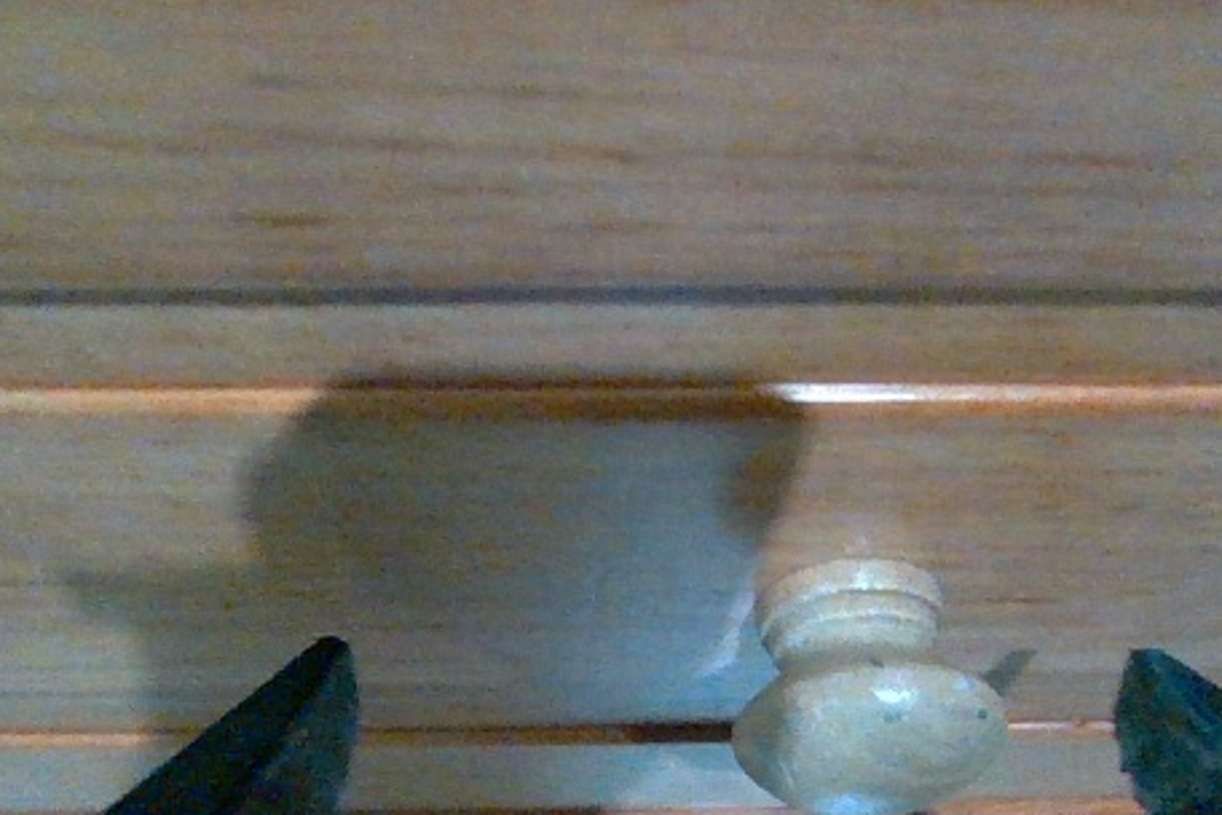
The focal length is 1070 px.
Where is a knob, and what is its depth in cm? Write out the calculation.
Pixel: (866, 727)
Endpoints: (785, 576), (914, 811)
Size in pixels = √((914 − 785)² + (811 − 576)²) = 268 px
Physical size ≈ 2.5 cm
Depth = focal length × physical size ÷ size in pixels = 1070 × 2.5 ÷ 268 = 10.0 cm
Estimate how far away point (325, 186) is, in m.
0.062
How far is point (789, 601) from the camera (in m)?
0.096
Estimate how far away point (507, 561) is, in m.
0.093
